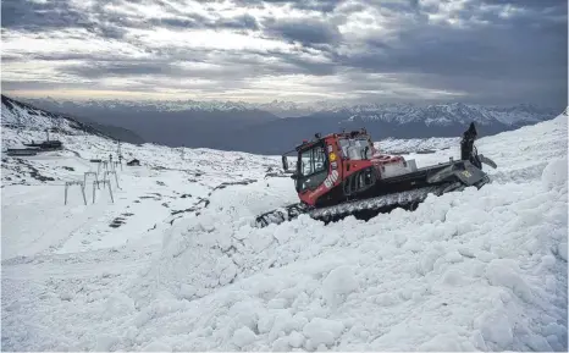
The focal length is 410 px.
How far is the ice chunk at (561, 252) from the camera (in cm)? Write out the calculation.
Opposite edges: (565, 239), (565, 262)
Actual size ≈ 35.4 cm
Size in the image = 262 - 239 = 23 px
Distance from the camera = focal length * actual size / size in the image = 410 * 35.4 / 23 = 631.0 cm
